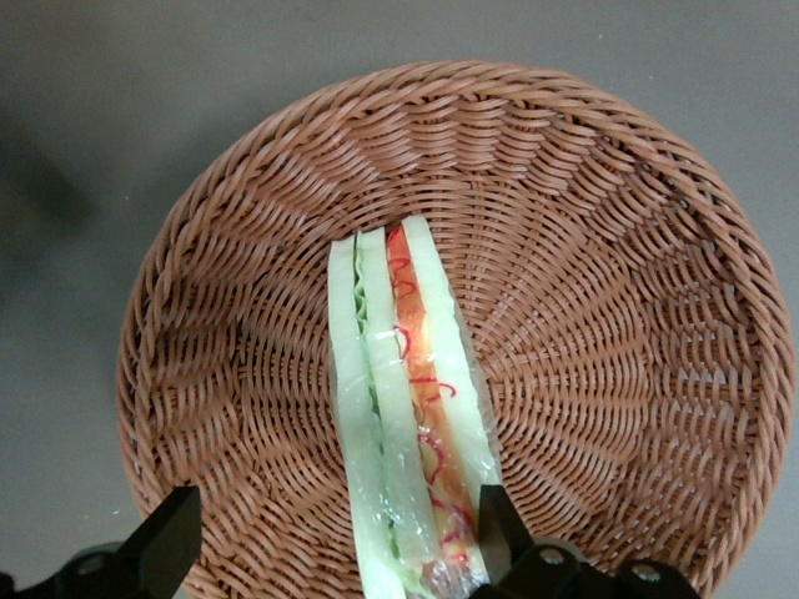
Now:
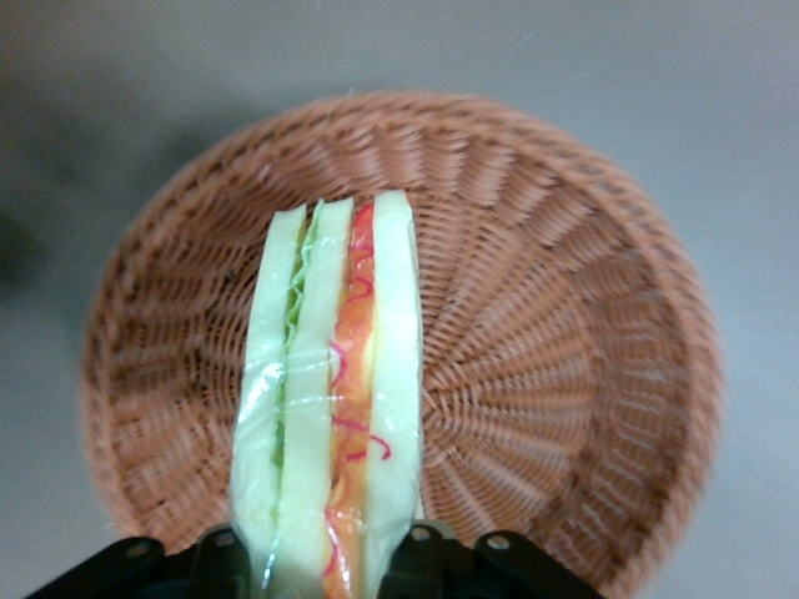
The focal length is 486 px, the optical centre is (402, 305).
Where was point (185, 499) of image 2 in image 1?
[211, 482]
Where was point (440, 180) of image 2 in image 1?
[509, 165]
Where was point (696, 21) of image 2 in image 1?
[758, 39]
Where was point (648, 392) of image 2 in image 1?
[710, 396]
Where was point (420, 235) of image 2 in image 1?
[484, 219]
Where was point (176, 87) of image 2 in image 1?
[250, 59]
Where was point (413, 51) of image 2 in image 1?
[486, 45]
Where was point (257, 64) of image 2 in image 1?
[333, 43]
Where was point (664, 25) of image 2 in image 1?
[728, 41]
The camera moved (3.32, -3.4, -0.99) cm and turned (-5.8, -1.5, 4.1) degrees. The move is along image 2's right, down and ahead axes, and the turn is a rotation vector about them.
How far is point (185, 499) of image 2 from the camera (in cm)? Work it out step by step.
Same point in image 1: (211, 482)
Lens distortion: small
Without the rotation = (211, 482) rotated by (5.8, 1.5, -4.1) degrees = (242, 439)
Disparity in y = 439 - 499 = -60 px
Pixels from centre = 439 - 305 = 134 px
Depth = (focal length * move down - pixels from centre * move ahead) / disparity = (486 * (-3.4) - 134 * (-0.99)) / (-60) = (-1652.4 - (-132.66)) / (-60) = -1519.74 / (-60) = 25.3 cm
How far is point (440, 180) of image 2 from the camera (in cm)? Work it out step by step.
Same point in image 1: (509, 165)
Lens distortion: small
Without the rotation = (509, 165) rotated by (5.8, 1.5, -4.1) degrees = (514, 101)
Disparity in y = 101 - 180 = -79 px
Pixels from centre = 101 - 305 = -204 px
Depth = (focal length * move down - pixels from centre * move ahead) / disparity = (486 * (-3.4) - (-204) * (-0.99)) / (-79) = (-1652.4 - 201.96) / (-79) = -1854.36 / (-79) = 23.5 cm
